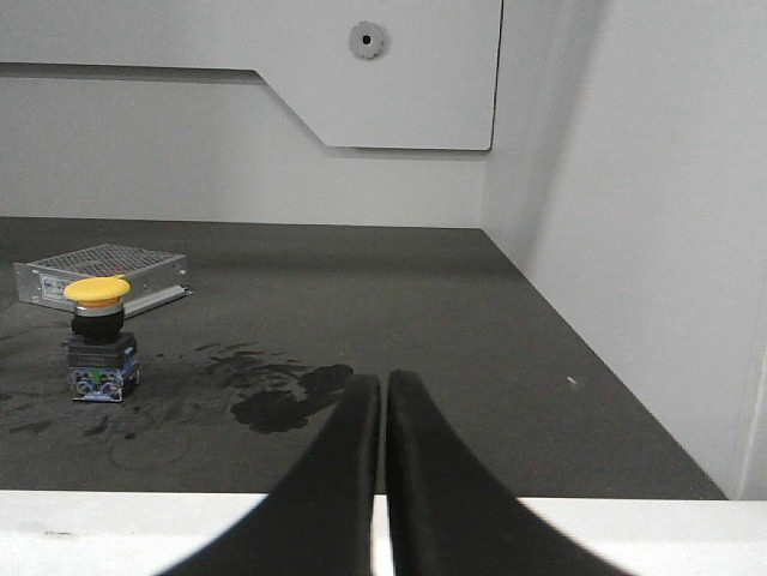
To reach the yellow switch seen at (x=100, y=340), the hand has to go left.
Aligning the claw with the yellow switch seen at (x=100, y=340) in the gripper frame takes 7.0 in to the left and 4.3 in down.
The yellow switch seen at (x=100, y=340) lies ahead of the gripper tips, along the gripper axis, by 9.5 in.
